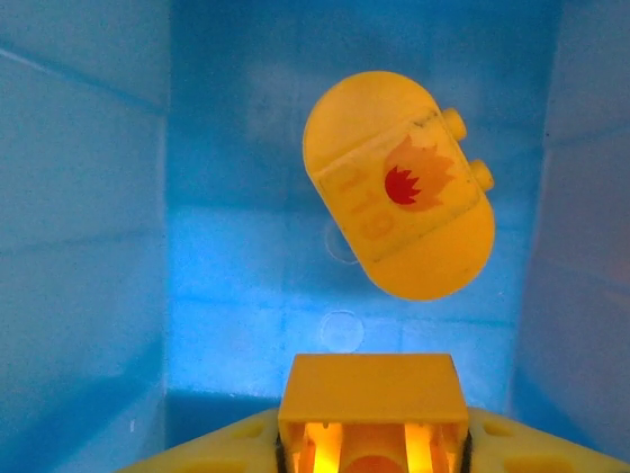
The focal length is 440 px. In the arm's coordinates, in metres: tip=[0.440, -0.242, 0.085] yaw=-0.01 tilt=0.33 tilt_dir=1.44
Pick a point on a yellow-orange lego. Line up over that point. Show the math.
Yellow-orange lego: pixel (372, 396)
Going straight down, the gripper lands at: (372, 431)
Error right in the picture ≈ 0.000 m
Error up in the picture ≈ 0.012 m
Picture right, in the arm's axes = (cos(yaw), sin(yaw)) = (cos(-0.01), sin(-0.01)) = (1.000, -0.010)
Picture up, in the arm's axes = (-sin(yaw), cos(yaw)) = (0.010, 1.000)
Move = error right × picture right + error up × picture up = 0.000 × (1.000, -0.010) + 0.012 × (0.010, 1.000) = (0.000, 0.012) m
Target = tip + move = (0.440, -0.242) + (0.000, 0.012) = (0.440, -0.230) m
Distance to move = √(0.000² + 0.012²) = 0.012 m
Lined up to begin with (within 0.02 m)? 0.012 < 0.02, so yes
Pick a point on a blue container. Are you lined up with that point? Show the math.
Blue container: pixel (101, 259)
Going straight down, the gripper lands at: (372, 431)
Error right in the picture ≈ -0.070 m
Error up in the picture ≈ 0.035 m
Picture right, in the arm's axes = (cos(yaw), sin(yaw)) = (cos(-0.01), sin(-0.01)) = (1.000, -0.010)
Picture up, in the arm's axes = (-sin(yaw), cos(yaw)) = (0.010, 1.000)
Move = error right × picture right + error up × picture up = -0.070 × (1.000, -0.010) + 0.035 × (0.010, 1.000) = (-0.070, 0.036) m
Target = tip + move = (0.440, -0.242) + (-0.070, 0.036) = (0.370, -0.206) m
Distance to move = √((-0.070)² + 0.036²) = 0.079 m
Lined up (within 0.02 m)? 0.079 ≥ 0.02, so no
